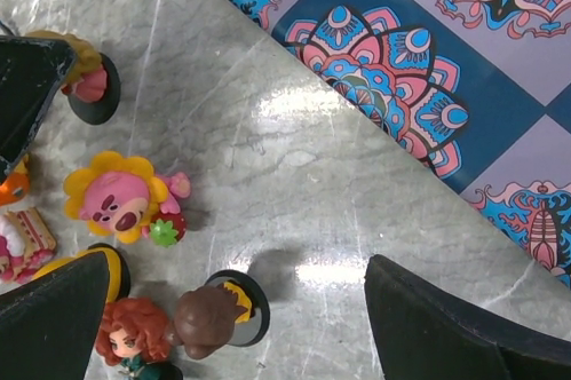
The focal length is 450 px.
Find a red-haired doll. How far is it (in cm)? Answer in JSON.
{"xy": [132, 342], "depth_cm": 26.8}
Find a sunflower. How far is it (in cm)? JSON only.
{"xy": [109, 161], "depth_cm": 23.5}
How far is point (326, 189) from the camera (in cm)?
23.0
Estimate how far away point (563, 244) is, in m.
0.170
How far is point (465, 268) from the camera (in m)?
0.204
